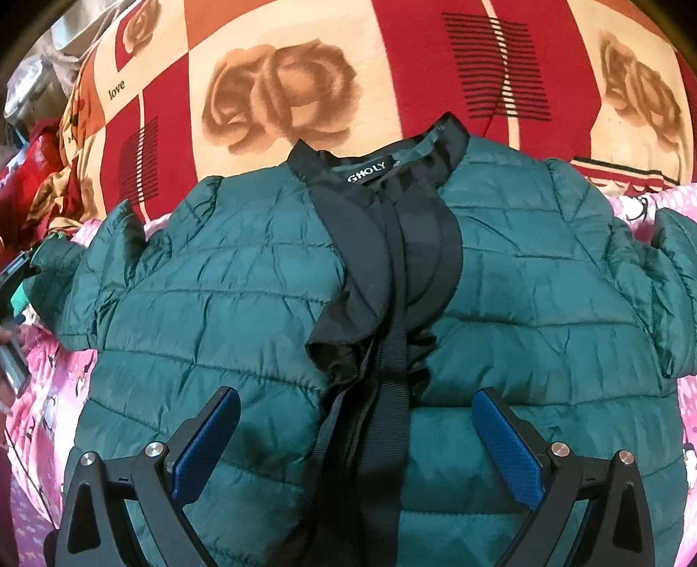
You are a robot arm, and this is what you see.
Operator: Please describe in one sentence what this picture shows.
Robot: The picture shows a teal-green padded garment with a black ruffled front spread over pink patterned fabric, with a red, orange and cream floral textile behind it and dark gripper jaws at the lower edge.
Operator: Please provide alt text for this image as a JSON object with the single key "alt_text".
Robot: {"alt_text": "A dark green quilted jacket with black ruffled trim laid out in front of a rose-patterned fabric, with gripper jaws in the foreground."}
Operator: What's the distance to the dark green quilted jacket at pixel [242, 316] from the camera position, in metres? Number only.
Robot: 0.155
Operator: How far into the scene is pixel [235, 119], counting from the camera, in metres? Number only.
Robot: 0.275
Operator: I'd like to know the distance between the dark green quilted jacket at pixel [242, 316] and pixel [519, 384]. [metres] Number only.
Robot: 0.156
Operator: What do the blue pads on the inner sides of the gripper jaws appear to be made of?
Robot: The blue pads appear to be made of a soft, rubber-like or foam-like material.
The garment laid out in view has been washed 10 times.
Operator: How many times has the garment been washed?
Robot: 10 times.
